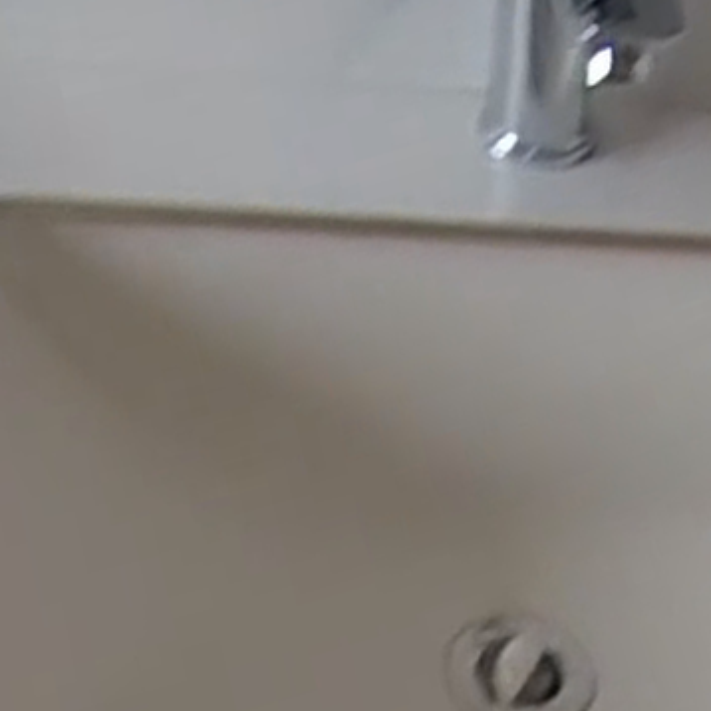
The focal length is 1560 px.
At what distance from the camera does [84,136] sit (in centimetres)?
65.1

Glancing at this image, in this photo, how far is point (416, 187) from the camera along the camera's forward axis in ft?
2.12

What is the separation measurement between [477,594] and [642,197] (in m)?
0.18

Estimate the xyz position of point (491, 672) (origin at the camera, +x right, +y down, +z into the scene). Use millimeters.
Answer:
(54, 126, 619)

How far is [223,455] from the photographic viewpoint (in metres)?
0.60

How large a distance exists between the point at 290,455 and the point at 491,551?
94 mm

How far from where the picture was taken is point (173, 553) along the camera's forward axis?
58.9 centimetres

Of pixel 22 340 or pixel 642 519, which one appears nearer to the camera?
pixel 22 340

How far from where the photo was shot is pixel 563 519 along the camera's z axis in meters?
0.64

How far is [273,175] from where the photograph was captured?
2.149 ft

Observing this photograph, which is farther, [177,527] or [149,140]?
[149,140]

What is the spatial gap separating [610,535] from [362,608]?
11.1 centimetres

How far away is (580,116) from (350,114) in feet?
0.32

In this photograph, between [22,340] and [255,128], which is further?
[255,128]

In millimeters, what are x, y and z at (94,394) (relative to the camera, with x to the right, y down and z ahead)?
(-94, 14, 575)

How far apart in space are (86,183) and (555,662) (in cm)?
27.4

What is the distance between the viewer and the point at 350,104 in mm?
645

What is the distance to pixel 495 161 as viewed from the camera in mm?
634

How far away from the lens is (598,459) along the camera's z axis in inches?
25.42

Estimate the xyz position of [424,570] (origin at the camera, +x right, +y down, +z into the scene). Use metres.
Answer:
(0.028, 0.086, 0.625)

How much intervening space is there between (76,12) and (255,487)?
0.21 m
